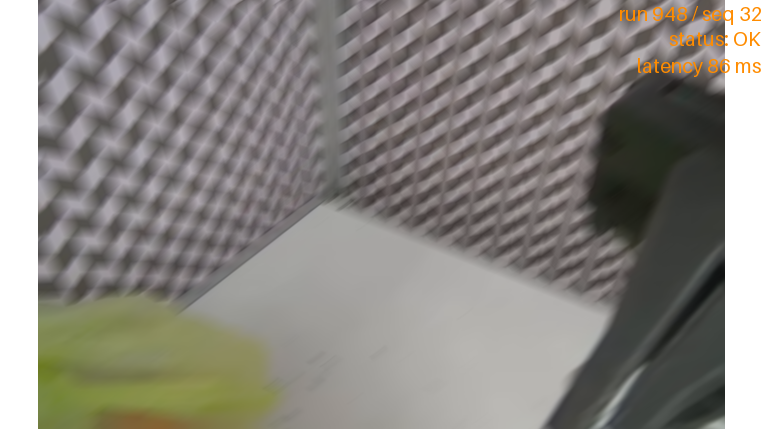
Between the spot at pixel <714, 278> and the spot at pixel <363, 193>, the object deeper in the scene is the spot at pixel <363, 193>.
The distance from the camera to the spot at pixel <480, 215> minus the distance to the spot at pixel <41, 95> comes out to 26.2 centimetres.
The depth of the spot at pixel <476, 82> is 60.7 centimetres.
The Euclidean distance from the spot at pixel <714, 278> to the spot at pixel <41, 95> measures 49.4 centimetres.
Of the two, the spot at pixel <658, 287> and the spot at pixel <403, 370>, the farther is the spot at pixel <403, 370>.
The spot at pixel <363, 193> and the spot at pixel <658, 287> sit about 70.6 centimetres from each other.
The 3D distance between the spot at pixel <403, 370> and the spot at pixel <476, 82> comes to 35.0 centimetres.
